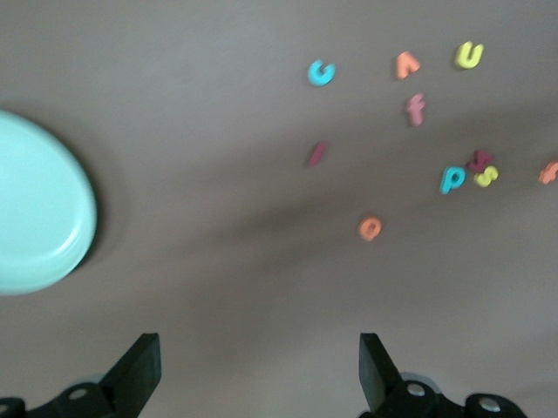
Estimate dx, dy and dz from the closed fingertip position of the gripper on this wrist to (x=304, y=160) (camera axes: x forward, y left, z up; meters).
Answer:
(0.229, -0.037, 0.123)

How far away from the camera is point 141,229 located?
0.398 m

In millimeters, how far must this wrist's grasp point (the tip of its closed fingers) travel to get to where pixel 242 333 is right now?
309

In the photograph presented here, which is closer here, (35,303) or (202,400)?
(35,303)

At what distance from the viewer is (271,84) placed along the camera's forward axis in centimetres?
36.5

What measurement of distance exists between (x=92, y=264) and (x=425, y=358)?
47.6 centimetres

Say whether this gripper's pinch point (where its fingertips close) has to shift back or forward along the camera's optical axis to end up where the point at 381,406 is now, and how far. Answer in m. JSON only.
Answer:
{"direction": "back", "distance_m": 0.065}

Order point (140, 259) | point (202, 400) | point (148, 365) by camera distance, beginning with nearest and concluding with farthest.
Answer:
point (148, 365) → point (140, 259) → point (202, 400)

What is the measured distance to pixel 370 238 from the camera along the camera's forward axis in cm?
42.9

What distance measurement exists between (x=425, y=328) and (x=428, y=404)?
1.423 ft

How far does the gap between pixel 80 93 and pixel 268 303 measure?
0.325 m

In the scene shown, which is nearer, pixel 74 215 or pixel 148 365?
pixel 148 365

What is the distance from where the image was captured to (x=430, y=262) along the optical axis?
450 millimetres

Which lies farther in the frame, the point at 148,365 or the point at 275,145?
the point at 275,145

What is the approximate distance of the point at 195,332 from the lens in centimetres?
44.6

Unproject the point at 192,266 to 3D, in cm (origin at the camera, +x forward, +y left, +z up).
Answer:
(41.9, 11.1, -6.7)

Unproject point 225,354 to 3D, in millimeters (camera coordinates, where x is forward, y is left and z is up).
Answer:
(461, 77, -195)

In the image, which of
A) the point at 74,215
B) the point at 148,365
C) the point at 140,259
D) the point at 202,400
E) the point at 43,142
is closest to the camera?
the point at 148,365

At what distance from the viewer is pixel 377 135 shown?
15.48 inches

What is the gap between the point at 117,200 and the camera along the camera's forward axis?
1.263 feet

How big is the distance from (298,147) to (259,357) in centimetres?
29.2

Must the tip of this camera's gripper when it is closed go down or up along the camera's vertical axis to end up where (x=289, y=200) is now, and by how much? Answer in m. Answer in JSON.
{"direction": "up", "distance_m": 0.077}

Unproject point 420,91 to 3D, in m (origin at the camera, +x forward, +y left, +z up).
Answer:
(0.383, -0.158, 0.139)

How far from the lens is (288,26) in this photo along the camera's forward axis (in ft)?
1.146

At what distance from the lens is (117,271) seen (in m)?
0.411

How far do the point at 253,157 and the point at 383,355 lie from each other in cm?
29.4

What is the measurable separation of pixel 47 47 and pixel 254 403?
51.0 centimetres
